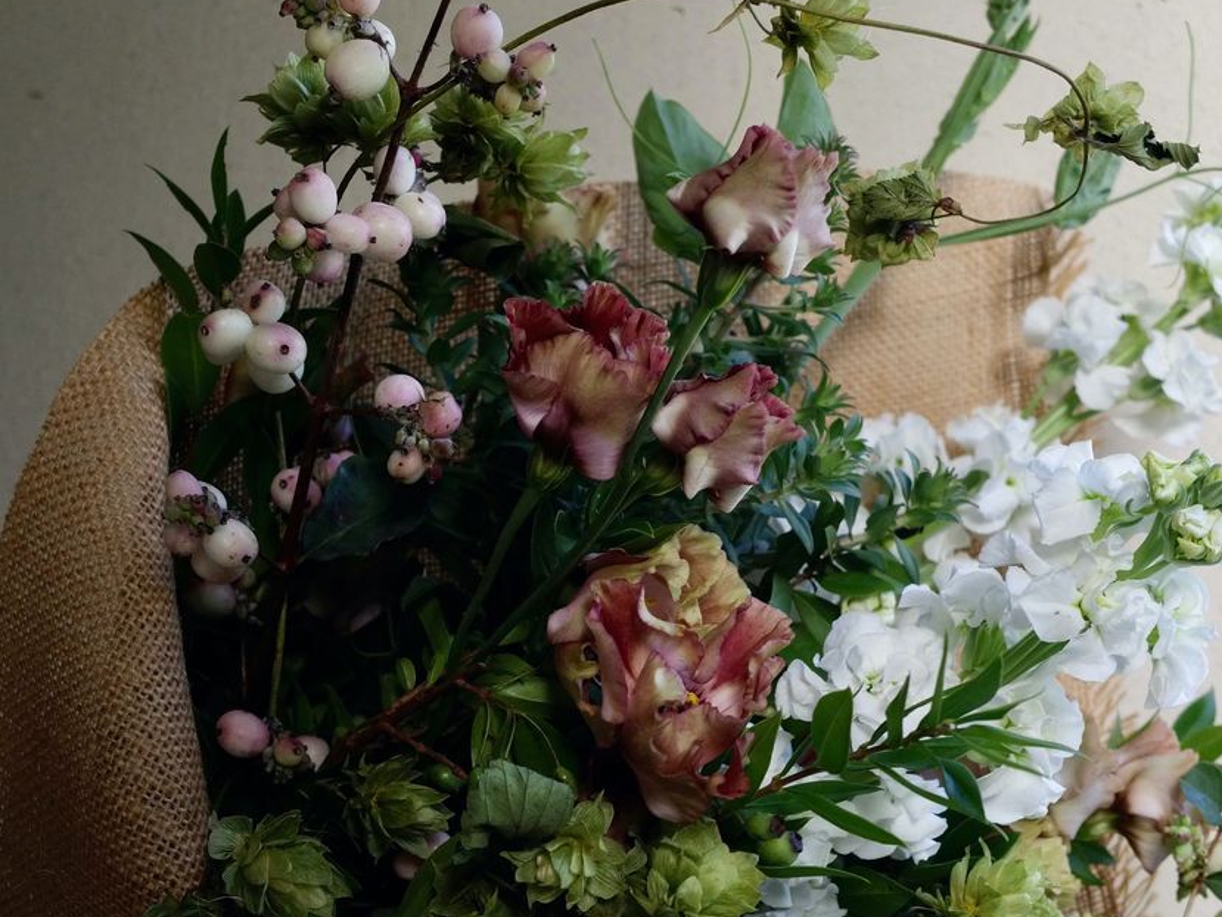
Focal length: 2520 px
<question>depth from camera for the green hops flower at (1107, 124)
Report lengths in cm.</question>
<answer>58.5</answer>
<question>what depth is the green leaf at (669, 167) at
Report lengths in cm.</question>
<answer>73.5</answer>
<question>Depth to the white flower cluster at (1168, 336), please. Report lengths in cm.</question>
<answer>78.2</answer>
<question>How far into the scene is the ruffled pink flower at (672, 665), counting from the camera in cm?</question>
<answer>58.4</answer>
